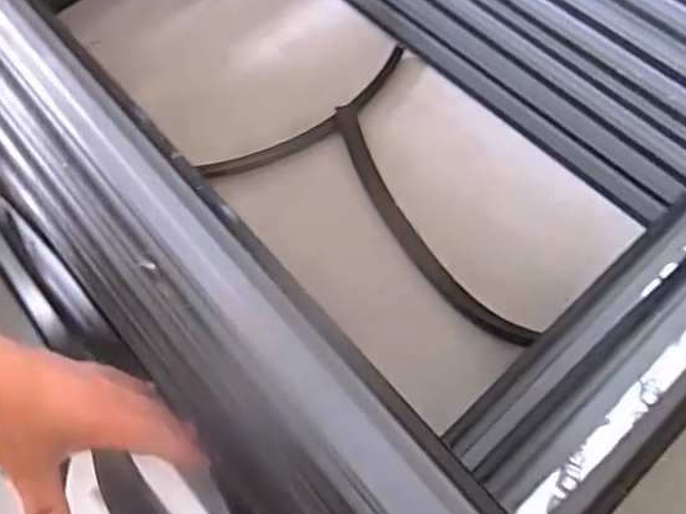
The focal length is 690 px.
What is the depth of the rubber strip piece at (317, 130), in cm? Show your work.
Edges: (202, 175), (404, 52)
Physical size ≈ 32.5 cm
Size in pixels = √((404 - 202)² + (175 - 52)²) = 237 px
Distance = focal length · physical size / size in pixels = 690 · 32.5 / 237 = 94.6 cm
